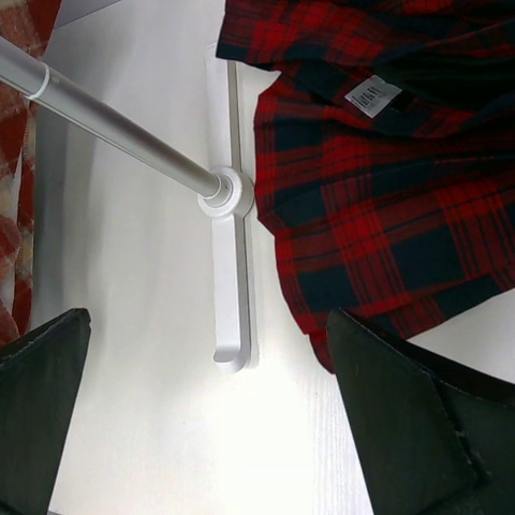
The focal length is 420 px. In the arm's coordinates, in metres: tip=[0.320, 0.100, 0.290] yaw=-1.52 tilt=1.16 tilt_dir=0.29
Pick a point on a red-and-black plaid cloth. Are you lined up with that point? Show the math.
Red-and-black plaid cloth: pixel (380, 205)
Going straight down, the gripper lands at: (351, 342)
Offset right in the picture ≈ 0.043 m
Offset up in the picture ≈ 0.100 m
Picture right, in the arm's axes = (cos(yaw), sin(yaw)) = (cos(-1.52), sin(-1.52)) = (0.051, -0.999)
Picture up, in the arm's axes = (-sin(yaw), cos(yaw)) = (0.999, 0.051)
Move = offset right · picture right + offset up · picture up = 0.043 · (0.051, -0.999) + 0.100 · (0.999, 0.051) = (0.102, -0.038) m
Target = tip + move = (0.320, 0.100) + (0.102, -0.038) = (0.422, 0.062) m
Distance to move = √(0.102² + (-0.038)²) = 0.109 m
Lined up (within 0.02 m)? 0.109 ≥ 0.02, so no
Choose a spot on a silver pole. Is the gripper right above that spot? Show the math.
Silver pole: pixel (81, 96)
Going straight down, the gripper lands at: (351, 342)
Offset right in the picture ≈ -0.114 m
Offset up in the picture ≈ 0.151 m
Picture right, in the arm's axes = (cos(yaw), sin(yaw)) = (cos(-1.52), sin(-1.52)) = (0.051, -0.999)
Picture up, in the arm's axes = (-sin(yaw), cos(yaw)) = (0.999, 0.051)
Move = offset right · picture right + offset up · picture up = -0.114 · (0.051, -0.999) + 0.151 · (0.999, 0.051) = (0.145, 0.122) m
Target = tip + move = (0.320, 0.100) + (0.145, 0.122) = (0.465, 0.222) m
Distance to move = √(0.145² + 0.122²) = 0.189 m
Lined up (within 0.02 m)? 0.189 ≥ 0.02, so no
